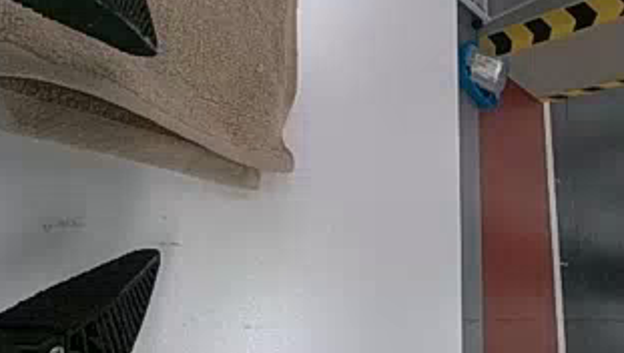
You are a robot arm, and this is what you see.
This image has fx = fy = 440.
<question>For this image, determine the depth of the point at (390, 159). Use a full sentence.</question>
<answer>The point at (390, 159) appears at a camera distance of 34.9 cm.</answer>
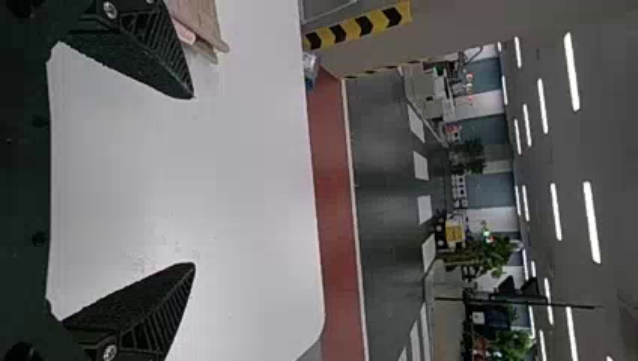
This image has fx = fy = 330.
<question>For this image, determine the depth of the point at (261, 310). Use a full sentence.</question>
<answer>The point at (261, 310) appears at a camera distance of 38.8 cm.</answer>
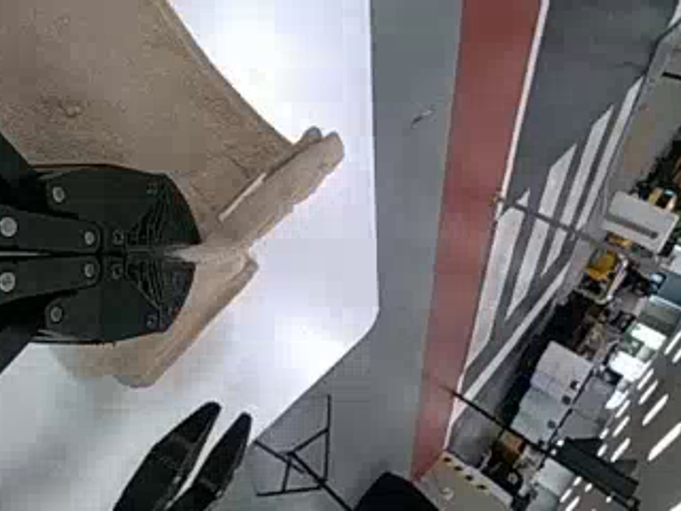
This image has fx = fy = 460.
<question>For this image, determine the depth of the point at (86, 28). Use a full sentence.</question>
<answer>The point at (86, 28) appears at a camera distance of 27.8 cm.</answer>
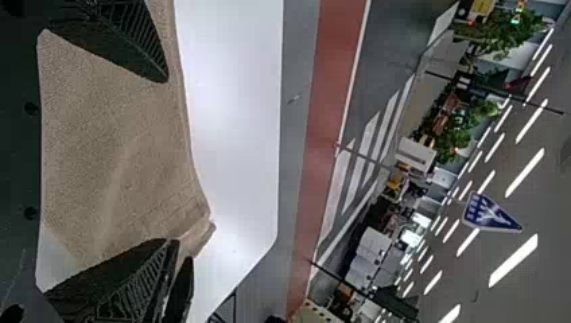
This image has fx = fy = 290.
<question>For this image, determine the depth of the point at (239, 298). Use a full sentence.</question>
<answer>The point at (239, 298) appears at a camera distance of 316.4 cm.</answer>
